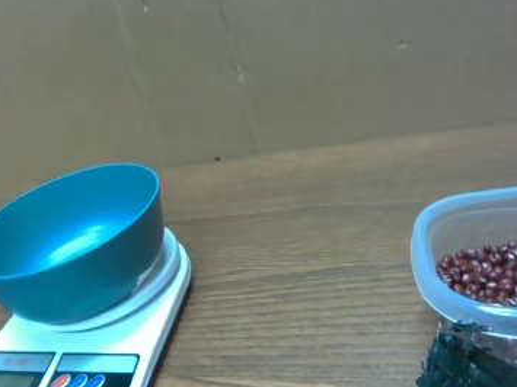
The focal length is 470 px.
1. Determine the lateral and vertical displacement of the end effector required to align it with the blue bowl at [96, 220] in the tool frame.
10.2 cm to the left; 15.7 cm down
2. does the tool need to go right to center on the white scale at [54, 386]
No
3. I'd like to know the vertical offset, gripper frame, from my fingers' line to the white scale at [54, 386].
19.9 cm down
